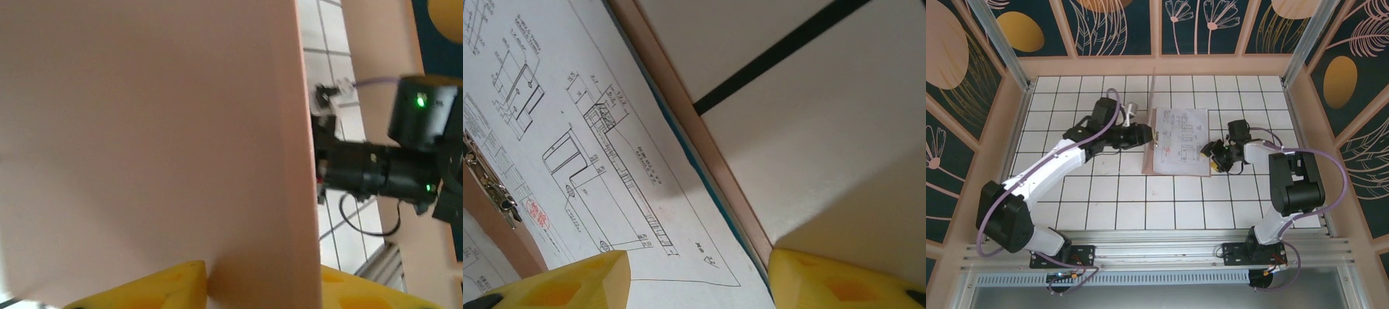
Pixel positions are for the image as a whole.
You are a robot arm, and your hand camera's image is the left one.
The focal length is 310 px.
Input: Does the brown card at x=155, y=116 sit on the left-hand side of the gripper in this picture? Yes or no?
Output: yes
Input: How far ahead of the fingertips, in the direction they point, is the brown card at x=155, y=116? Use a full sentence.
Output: In the pointing direction, the distance still to close between the jaws and the brown card at x=155, y=116 is 3.0cm.
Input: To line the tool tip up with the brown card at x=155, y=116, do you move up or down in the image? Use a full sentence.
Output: Aiming the end effector at the brown card at x=155, y=116 requires, in the camera image, a move up.
